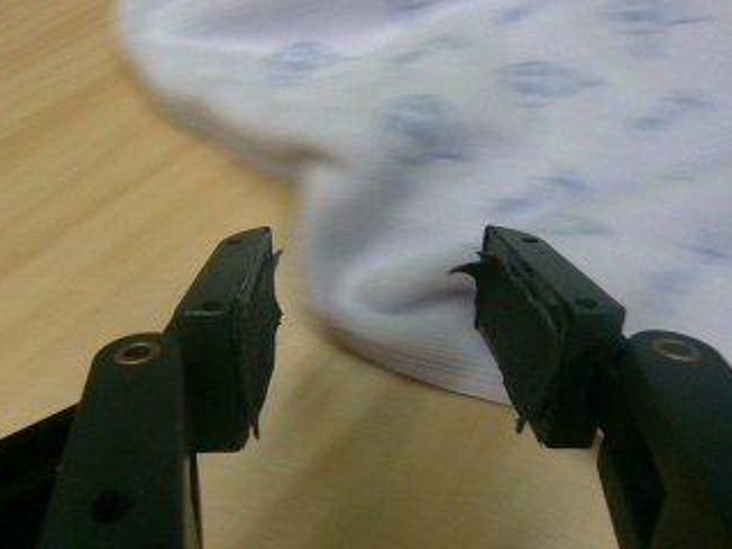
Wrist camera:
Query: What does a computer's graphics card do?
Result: It processes and produces the images that are shown on the screen.
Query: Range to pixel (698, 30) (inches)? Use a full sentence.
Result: The image puts pixel (698, 30) at a depth of 7.1 in.
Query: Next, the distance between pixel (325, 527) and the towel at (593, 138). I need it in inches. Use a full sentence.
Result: The actual distance between pixel (325, 527) and the towel at (593, 138) is close to 5.2 in.
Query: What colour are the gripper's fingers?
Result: The gripper's fingers are black.
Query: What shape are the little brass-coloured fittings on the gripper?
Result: Round, like small rings
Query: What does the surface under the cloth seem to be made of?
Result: It seems to be made of wood, or something with a wood-grain finish.
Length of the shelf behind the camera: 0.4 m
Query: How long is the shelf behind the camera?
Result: 0.4 m
